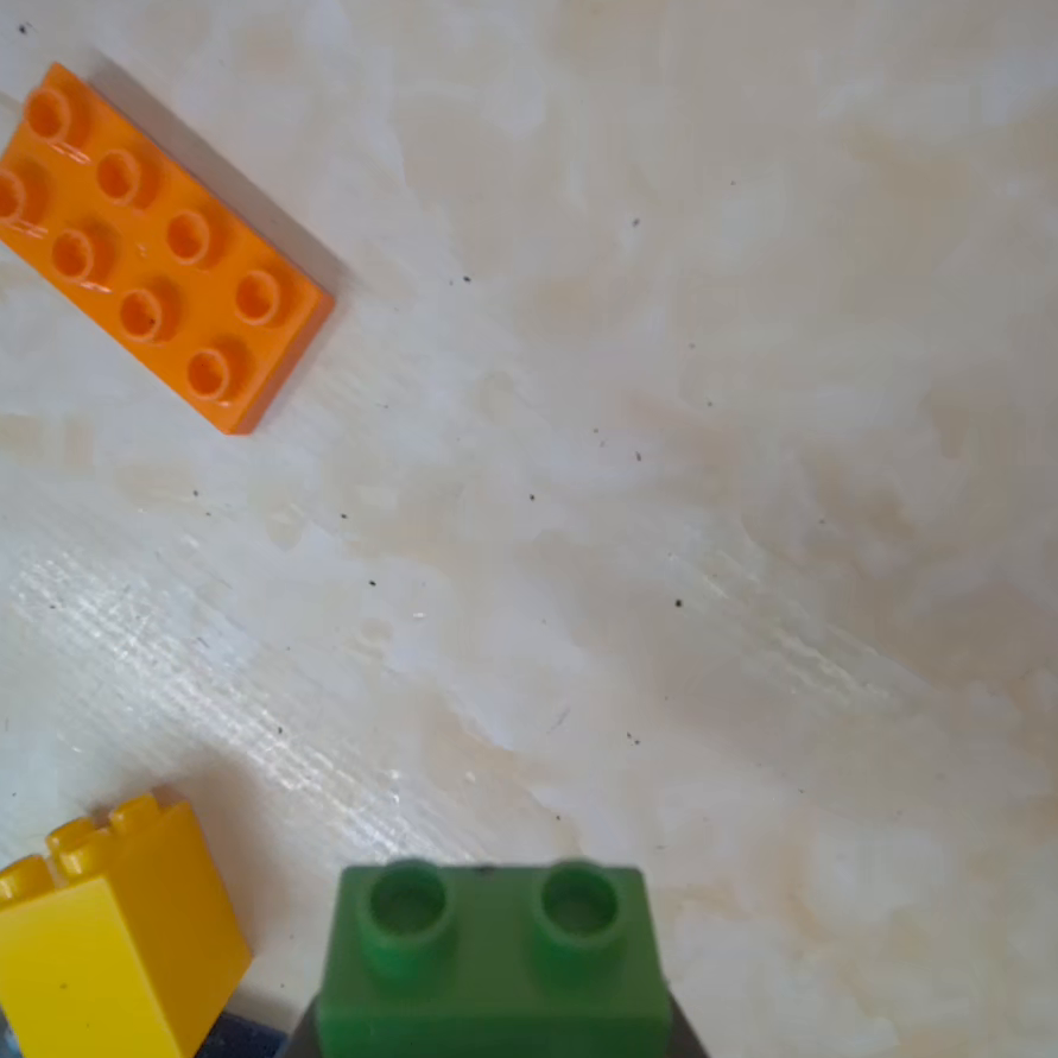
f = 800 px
Would the green lego brick at (x=494, y=1006) lead if the green lego brick at (x=494, y=1006) and the orange brick at (x=90, y=204) got reeled in toward the camera together?
yes

Viewing this image upside down (turned, not mirrored), which side of the green lego brick at (x=494, y=1006) is the yellow brick at (x=107, y=937) on, left or right?
right

Which way should a wrist camera swing, right or left, to re-center its view from the green lego brick at (x=494, y=1006) to the yellow brick at (x=107, y=937)?
left

Considering only the yellow brick at (x=107, y=937) and the green lego brick at (x=494, y=1006), is the green lego brick at (x=494, y=1006) in the foreground or the background?
the foreground

